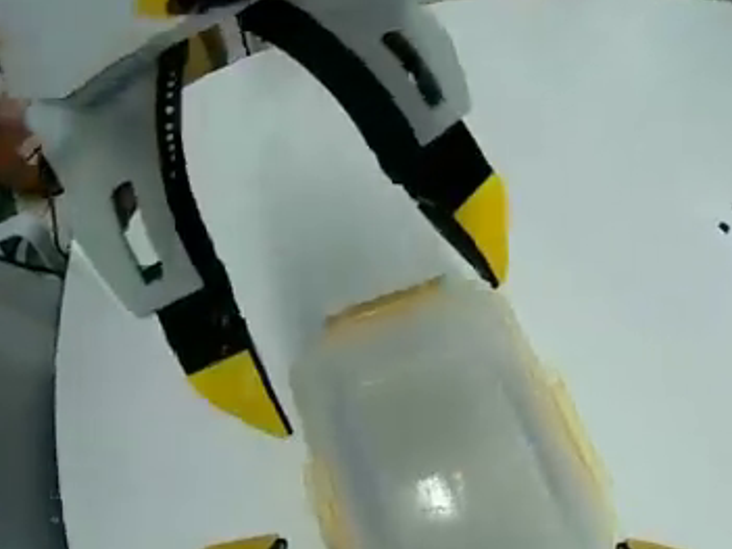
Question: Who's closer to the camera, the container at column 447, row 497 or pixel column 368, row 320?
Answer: The container at column 447, row 497 is nearer the lens.

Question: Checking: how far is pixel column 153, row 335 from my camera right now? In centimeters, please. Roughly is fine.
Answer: That's 32 cm.

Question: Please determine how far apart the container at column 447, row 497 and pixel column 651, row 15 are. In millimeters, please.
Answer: I'd say 730 mm.

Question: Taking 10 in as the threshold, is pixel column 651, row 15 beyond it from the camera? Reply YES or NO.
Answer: YES

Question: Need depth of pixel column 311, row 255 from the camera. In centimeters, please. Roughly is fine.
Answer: It's roughly 33 cm from the lens.

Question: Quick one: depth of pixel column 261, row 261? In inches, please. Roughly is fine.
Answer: I'd estimate 13 in.

